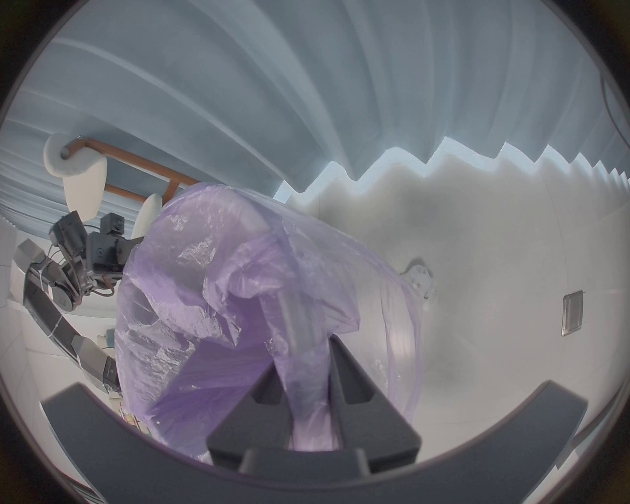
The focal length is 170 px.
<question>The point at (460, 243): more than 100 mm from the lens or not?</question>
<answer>yes</answer>
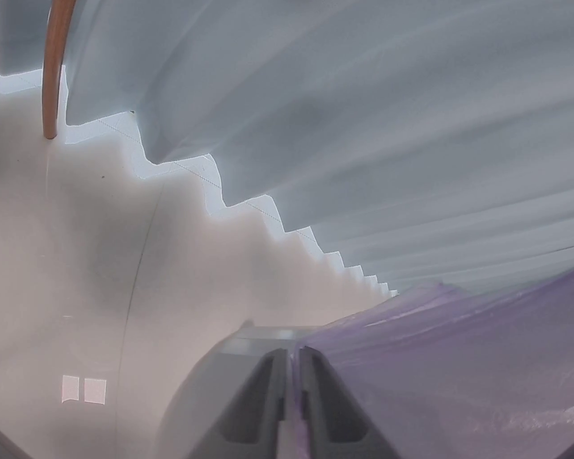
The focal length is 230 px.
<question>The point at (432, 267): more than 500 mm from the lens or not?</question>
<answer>yes</answer>
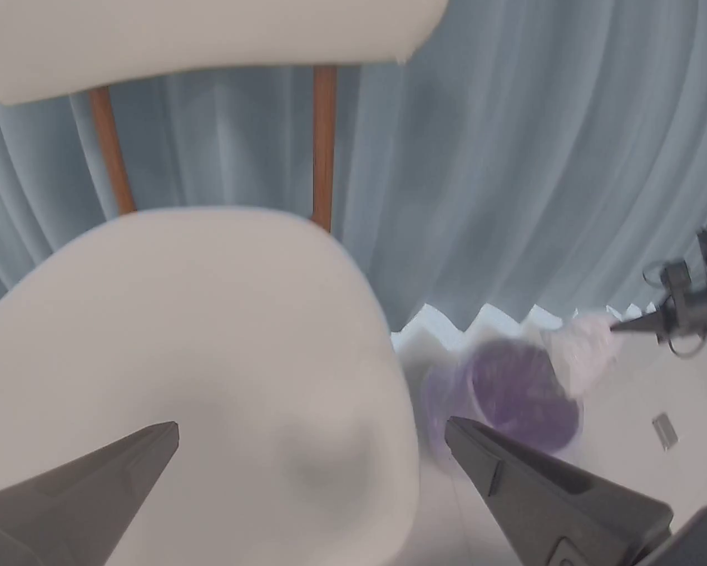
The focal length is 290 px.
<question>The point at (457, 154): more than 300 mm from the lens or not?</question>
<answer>yes</answer>
